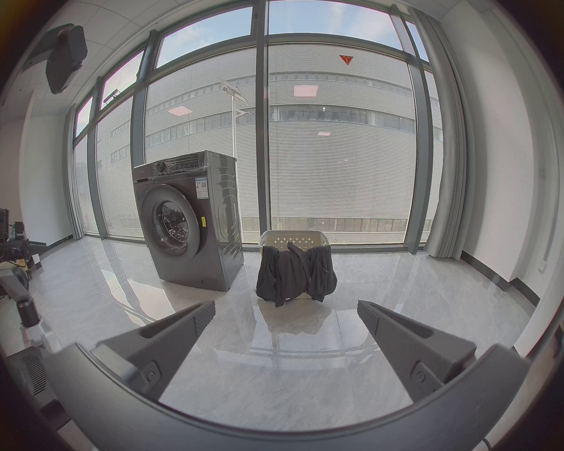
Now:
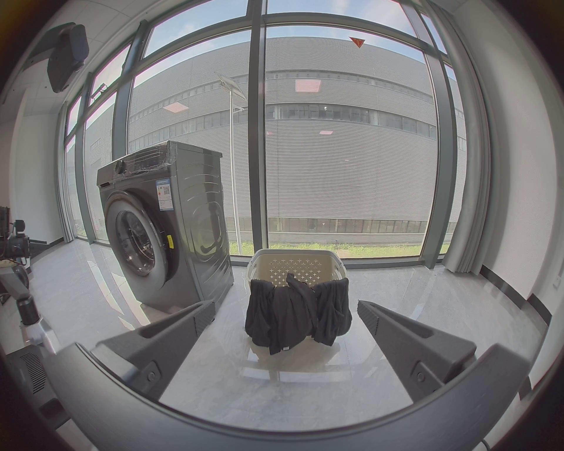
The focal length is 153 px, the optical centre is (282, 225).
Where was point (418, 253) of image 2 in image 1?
[401, 240]
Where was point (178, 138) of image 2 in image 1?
[194, 144]
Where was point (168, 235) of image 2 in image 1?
[202, 217]
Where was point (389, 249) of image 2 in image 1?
[374, 236]
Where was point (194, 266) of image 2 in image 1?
[219, 241]
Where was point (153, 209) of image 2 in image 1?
[191, 198]
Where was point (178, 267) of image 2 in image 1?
[207, 242]
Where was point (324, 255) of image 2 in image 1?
[315, 234]
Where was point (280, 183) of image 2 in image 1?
[281, 183]
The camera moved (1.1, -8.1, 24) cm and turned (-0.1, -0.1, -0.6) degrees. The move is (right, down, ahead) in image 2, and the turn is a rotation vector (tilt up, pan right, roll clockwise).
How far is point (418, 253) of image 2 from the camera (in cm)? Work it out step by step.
In image 1: (401, 240)
Lens distortion: too large to triangulate
Estimated depth ≈ 104.1 cm
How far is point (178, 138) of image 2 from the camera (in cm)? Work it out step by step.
In image 1: (194, 144)
Lens distortion: too large to triangulate
Estimated depth ≈ 92.6 cm
